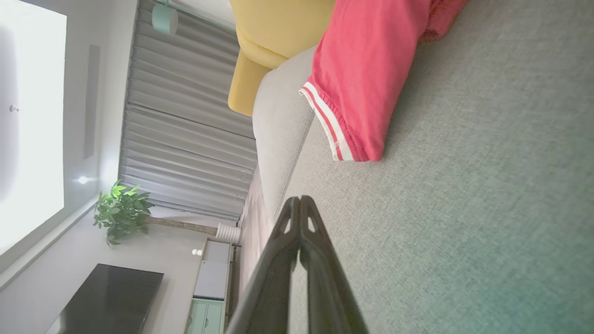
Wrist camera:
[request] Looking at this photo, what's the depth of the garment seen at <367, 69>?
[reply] 6.5 inches
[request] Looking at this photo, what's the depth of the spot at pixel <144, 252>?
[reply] 116.7 inches
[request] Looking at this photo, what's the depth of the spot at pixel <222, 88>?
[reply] 133.3 inches
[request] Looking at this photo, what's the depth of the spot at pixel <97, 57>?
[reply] 109.6 inches
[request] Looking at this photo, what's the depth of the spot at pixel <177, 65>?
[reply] 124.8 inches
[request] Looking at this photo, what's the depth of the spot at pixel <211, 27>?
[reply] 120.8 inches
